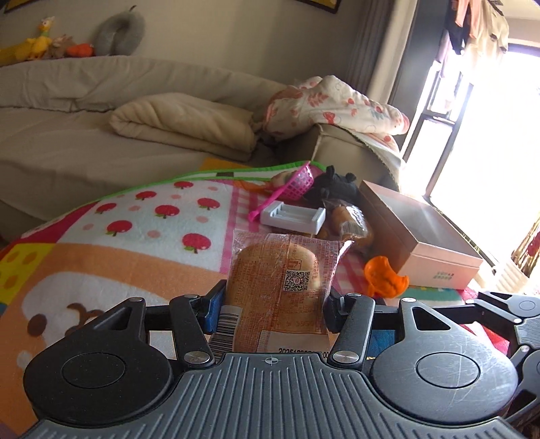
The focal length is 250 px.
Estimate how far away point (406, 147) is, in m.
3.000
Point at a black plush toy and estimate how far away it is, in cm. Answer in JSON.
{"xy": [330, 185], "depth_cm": 39.1}
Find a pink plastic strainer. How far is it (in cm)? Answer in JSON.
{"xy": [300, 182], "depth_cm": 37.9}
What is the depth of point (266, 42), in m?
1.062
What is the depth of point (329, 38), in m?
1.056
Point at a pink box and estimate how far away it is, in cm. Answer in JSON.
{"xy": [421, 244], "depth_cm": 27.5}
